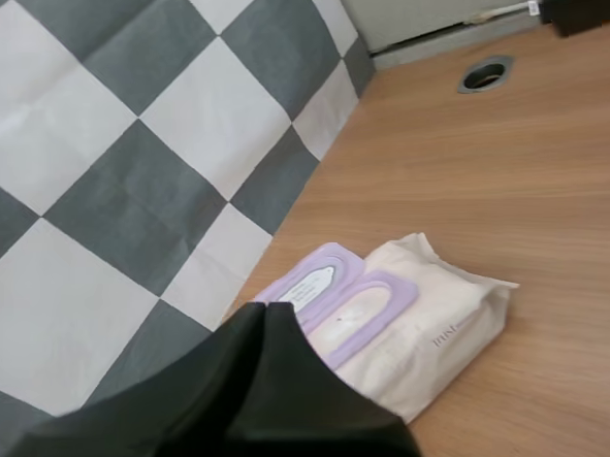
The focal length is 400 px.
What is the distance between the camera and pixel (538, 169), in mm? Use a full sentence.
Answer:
From the viewpoint of this photo, pixel (538, 169) is 397 millimetres away.
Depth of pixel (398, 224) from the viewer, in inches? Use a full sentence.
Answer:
The range from the camera to pixel (398, 224) is 17.9 inches.
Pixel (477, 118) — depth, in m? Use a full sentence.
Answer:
In this image, the depth of pixel (477, 118) is roughly 0.501 metres.
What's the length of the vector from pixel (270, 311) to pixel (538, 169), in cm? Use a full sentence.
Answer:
As the crow flies, pixel (270, 311) to pixel (538, 169) is 38.2 centimetres.
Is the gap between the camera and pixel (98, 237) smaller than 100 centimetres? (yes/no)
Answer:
yes
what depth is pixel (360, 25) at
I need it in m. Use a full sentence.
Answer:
Measured from the camera, pixel (360, 25) is 0.692 metres away.
